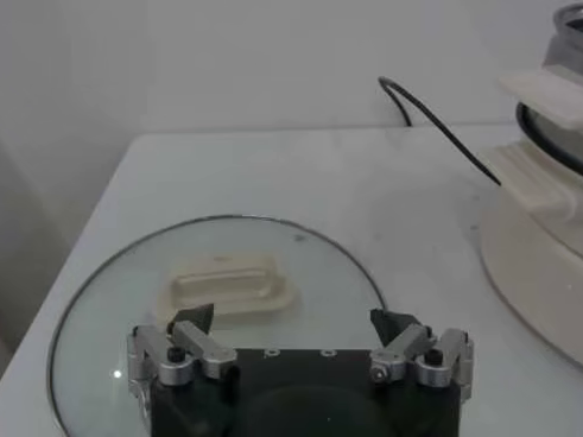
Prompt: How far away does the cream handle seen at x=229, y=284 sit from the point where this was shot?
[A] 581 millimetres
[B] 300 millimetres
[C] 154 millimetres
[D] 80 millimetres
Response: B

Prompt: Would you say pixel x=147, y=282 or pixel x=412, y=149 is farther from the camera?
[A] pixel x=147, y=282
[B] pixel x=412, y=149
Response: B

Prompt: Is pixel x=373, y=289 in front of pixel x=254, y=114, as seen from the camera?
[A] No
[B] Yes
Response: B

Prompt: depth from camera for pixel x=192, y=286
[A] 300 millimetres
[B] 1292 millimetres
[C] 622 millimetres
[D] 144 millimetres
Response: A

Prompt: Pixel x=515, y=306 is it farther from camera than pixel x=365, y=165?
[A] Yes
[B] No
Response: B

